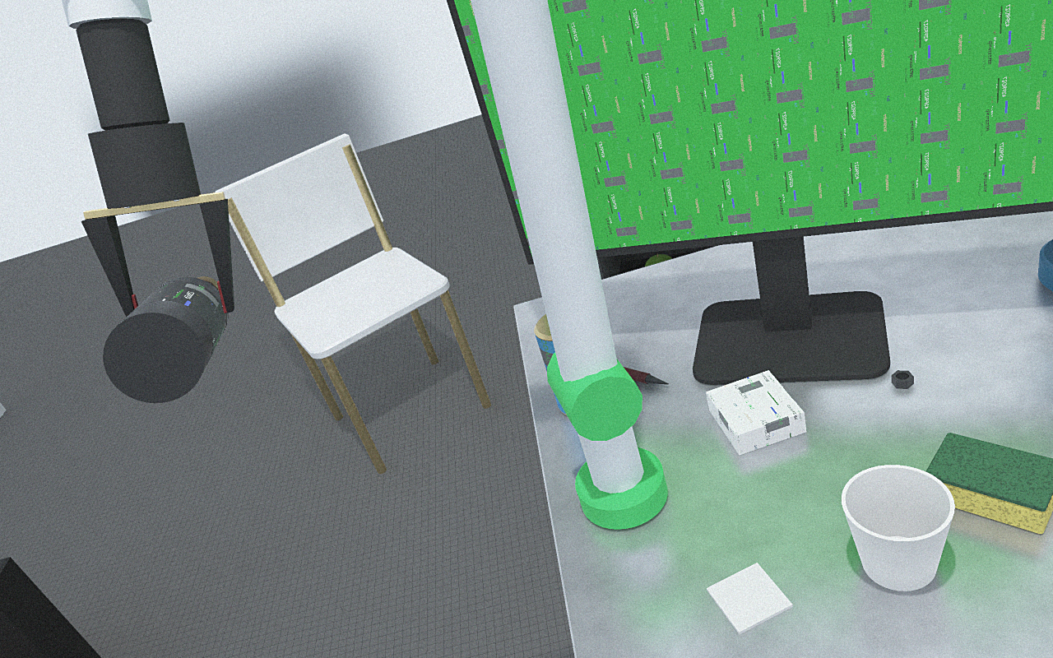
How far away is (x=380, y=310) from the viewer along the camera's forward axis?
221.5cm

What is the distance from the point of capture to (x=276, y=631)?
195.4cm

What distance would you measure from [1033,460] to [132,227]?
18.087ft

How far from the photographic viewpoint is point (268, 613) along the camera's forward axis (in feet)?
6.60

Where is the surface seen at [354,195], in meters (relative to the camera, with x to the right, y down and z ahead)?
(-0.531, -0.412, 2.436)

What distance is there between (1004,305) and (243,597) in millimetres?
1894

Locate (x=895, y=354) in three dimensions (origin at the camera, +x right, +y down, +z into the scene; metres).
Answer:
(0.419, 0.029, 0.898)

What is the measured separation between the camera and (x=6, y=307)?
4564 mm

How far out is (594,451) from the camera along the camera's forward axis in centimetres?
76.4

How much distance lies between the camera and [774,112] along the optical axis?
2.672ft

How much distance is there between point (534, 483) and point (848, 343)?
1.33 m

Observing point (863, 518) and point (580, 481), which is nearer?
point (863, 518)

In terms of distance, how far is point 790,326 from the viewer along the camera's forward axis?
96.9cm

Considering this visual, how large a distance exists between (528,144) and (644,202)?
0.34 metres

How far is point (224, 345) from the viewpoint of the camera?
3.37 m

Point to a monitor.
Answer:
(792, 144)

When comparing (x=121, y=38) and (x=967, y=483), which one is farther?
(x=967, y=483)

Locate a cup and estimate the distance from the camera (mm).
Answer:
(898,515), 687 mm

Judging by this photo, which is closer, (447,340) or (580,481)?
(580,481)
